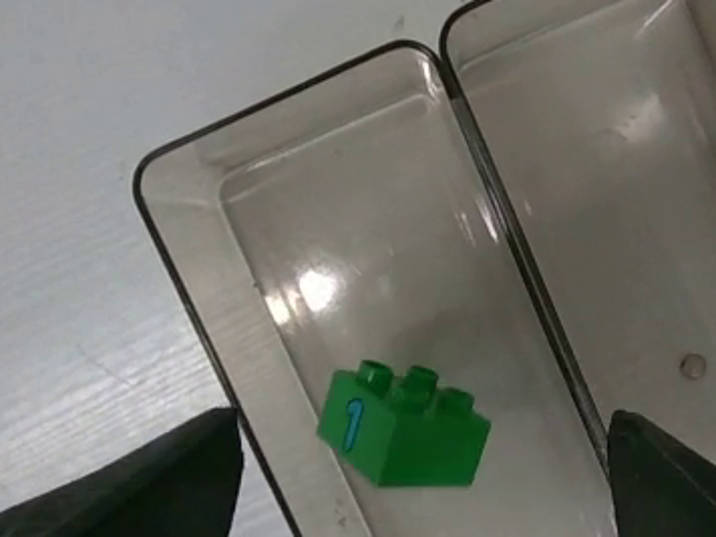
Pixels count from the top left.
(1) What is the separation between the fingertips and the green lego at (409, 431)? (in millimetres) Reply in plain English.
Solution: The Euclidean distance from the gripper fingertips to the green lego at (409, 431) is 64 mm.
